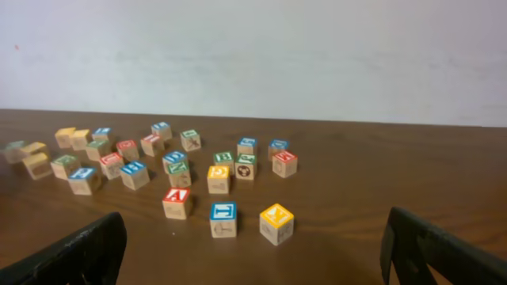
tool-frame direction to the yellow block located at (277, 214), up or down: Down.
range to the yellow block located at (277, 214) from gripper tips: 22.1 cm.
